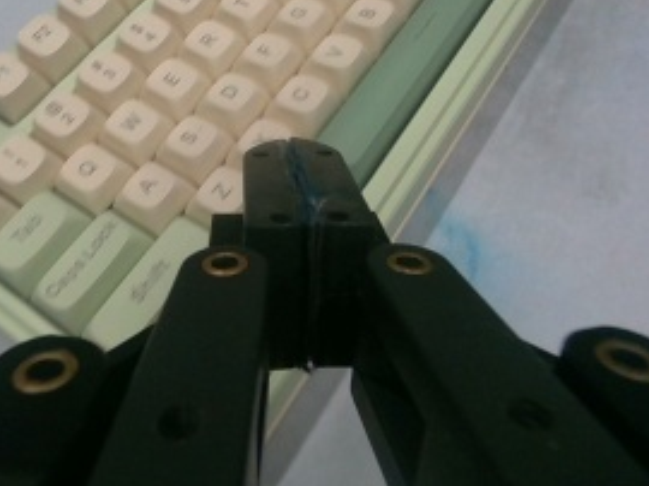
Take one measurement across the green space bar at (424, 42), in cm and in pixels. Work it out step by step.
Physical size: about 1.7 cm
Opposite edges: (403, 27), (448, 59)
Apparent size = sqrt((448 - 403)^2 + (59 - 27)^2) = 55 px
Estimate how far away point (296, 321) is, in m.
0.09
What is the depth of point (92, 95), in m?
0.16
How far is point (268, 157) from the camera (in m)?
0.11
